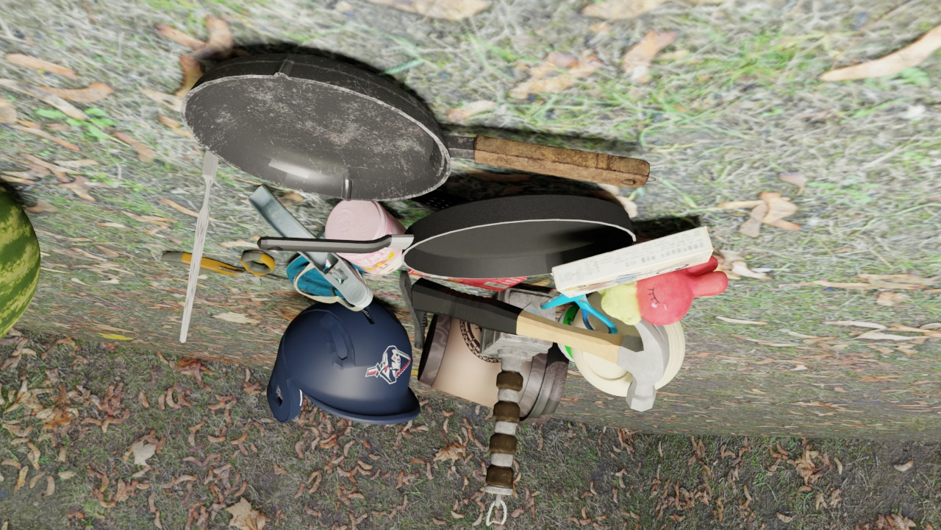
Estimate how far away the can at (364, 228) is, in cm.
70.9
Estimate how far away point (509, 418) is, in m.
0.924
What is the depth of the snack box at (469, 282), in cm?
86.7
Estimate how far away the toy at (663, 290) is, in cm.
72.1
